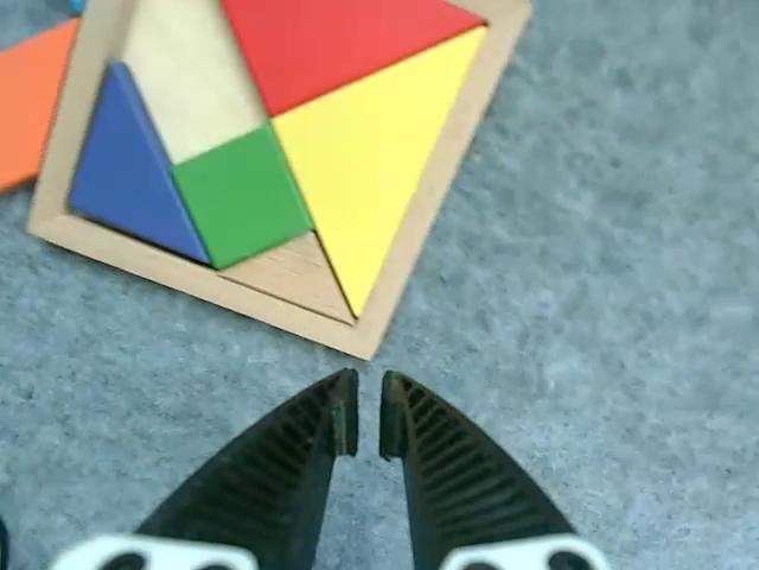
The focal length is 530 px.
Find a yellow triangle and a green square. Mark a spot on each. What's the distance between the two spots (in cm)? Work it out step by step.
Yellow triangle: at (359, 143), depth ≈ 16.3 cm
Green square: at (238, 189), depth ≈ 16.7 cm
Difference in the image plane ≈ 4.0 cm
Depth difference = 16.7 − 16.3 = 0.4 cm
Total distance = √(difference in the image plane² + depth difference²) = √(4.0² + 0.4²) = 4.0 cm
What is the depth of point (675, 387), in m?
0.189
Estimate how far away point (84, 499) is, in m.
0.204
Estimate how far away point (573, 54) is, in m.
0.165
